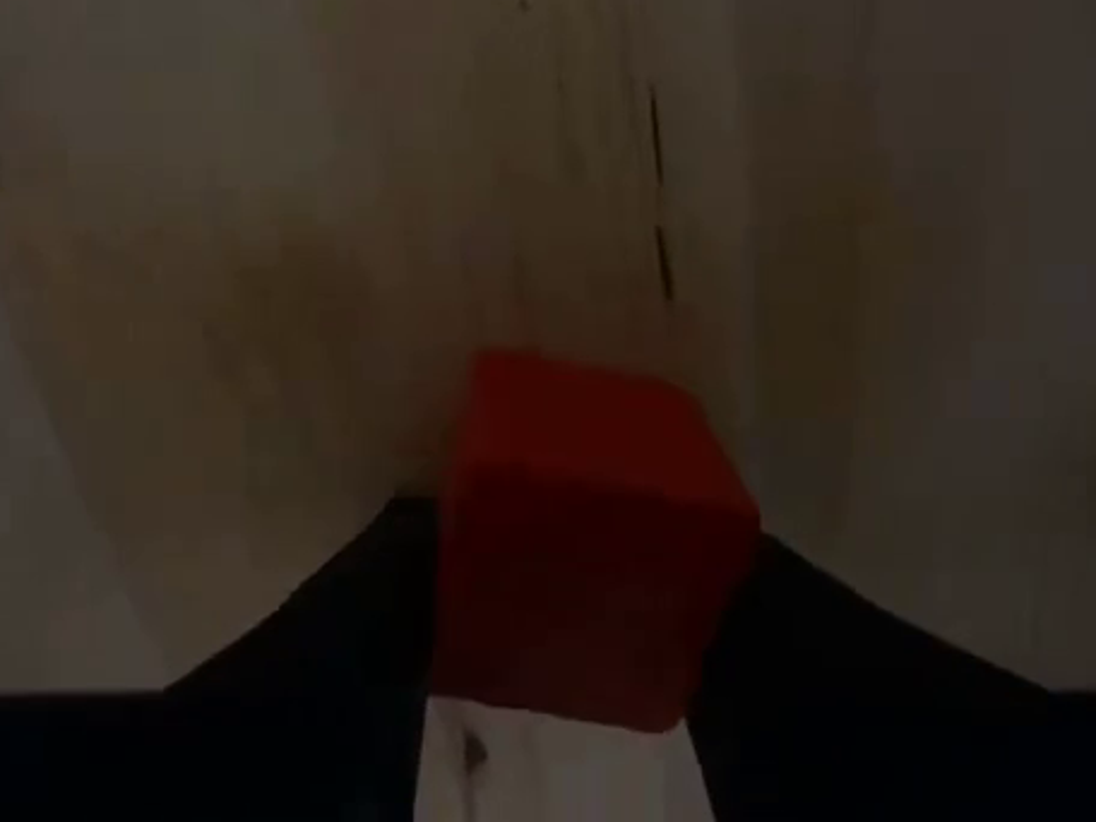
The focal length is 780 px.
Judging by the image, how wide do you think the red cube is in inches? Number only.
1.2
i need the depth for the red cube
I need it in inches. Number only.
3.1
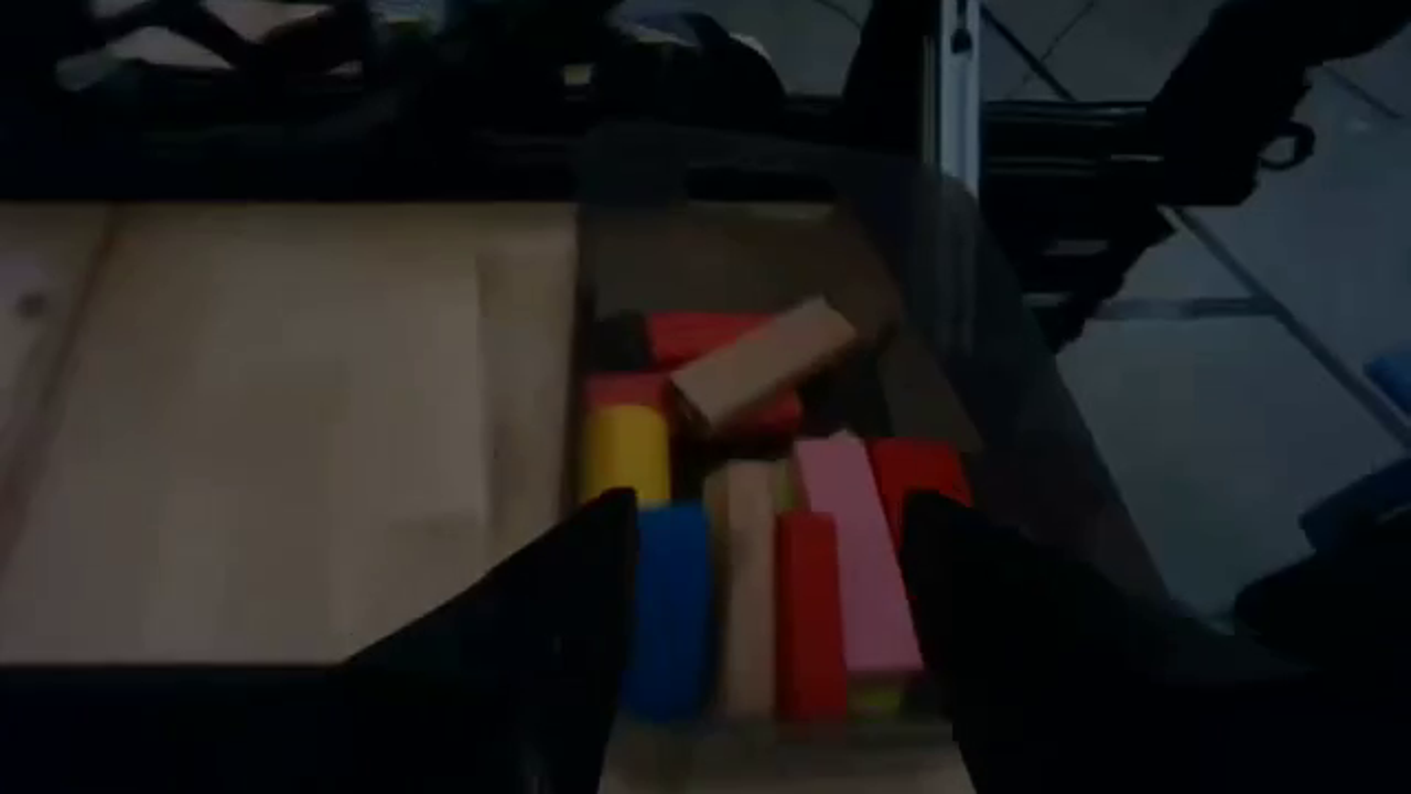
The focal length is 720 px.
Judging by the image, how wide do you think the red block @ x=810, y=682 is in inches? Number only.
0.6
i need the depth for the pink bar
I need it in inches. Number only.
8.1
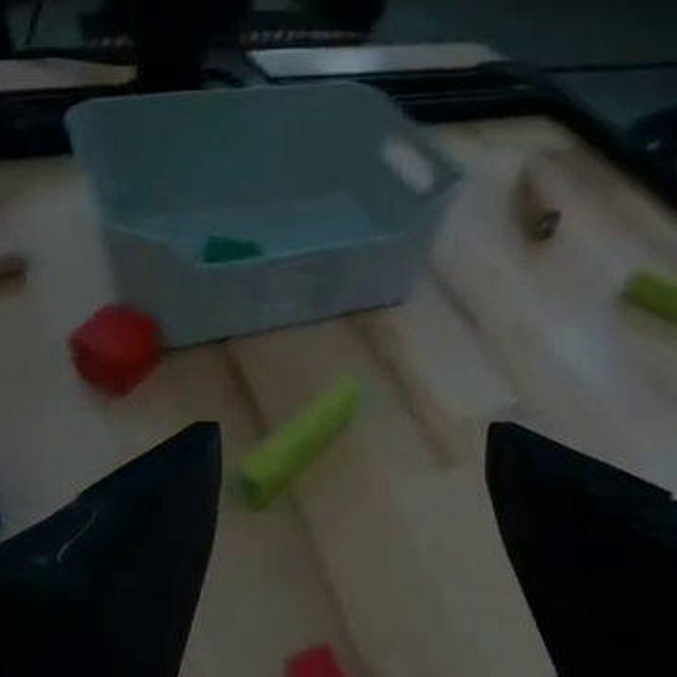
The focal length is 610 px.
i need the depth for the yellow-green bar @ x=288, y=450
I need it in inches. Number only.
10.3
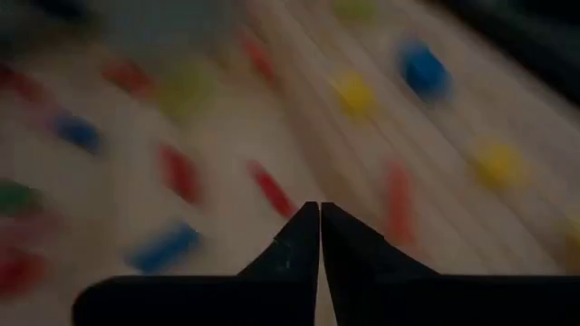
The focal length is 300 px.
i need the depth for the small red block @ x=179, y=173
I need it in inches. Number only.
13.0
